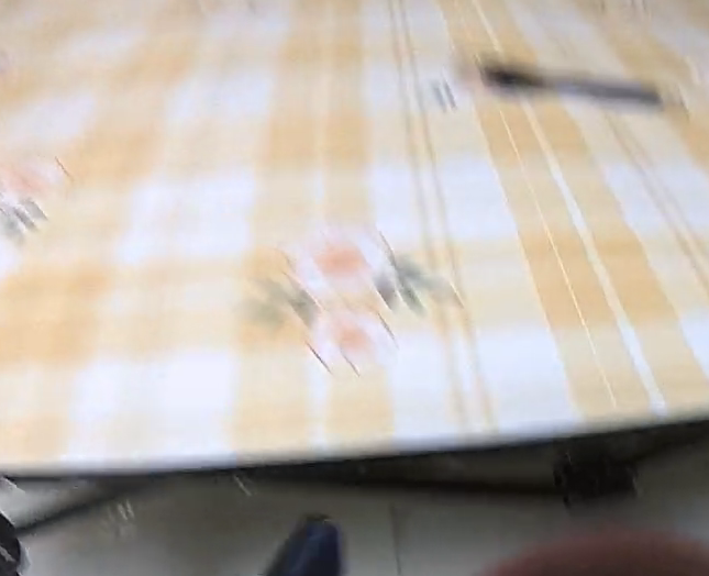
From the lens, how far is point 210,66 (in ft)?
1.279

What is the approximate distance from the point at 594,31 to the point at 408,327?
12.47 inches

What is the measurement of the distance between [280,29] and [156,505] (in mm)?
541

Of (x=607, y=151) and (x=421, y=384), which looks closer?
(x=421, y=384)

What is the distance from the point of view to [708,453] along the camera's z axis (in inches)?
28.61

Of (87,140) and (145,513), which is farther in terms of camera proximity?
(145,513)

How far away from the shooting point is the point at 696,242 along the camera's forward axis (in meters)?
0.255

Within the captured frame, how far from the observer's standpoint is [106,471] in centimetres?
19.2

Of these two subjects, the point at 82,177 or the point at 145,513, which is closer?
the point at 82,177

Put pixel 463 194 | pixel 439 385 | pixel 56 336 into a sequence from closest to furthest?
pixel 439 385, pixel 56 336, pixel 463 194

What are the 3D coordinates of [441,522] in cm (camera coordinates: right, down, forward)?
(8.7, 25.2, 69.7)

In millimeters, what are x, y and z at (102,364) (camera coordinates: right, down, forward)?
(-88, 24, 220)

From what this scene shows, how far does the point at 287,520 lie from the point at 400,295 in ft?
1.786

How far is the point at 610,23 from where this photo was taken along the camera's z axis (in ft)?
1.454

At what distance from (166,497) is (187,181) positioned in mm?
543

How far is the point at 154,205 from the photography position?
0.939 ft

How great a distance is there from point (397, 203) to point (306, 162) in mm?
53

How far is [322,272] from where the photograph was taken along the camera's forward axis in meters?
0.248

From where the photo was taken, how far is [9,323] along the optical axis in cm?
23.8

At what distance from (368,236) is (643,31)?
12.42 inches

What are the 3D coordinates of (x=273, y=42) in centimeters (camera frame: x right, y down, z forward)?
(-5.8, -15.4, 41.3)

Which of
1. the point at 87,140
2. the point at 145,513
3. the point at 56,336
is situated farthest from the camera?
the point at 145,513

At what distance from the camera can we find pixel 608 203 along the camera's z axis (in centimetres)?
27.4
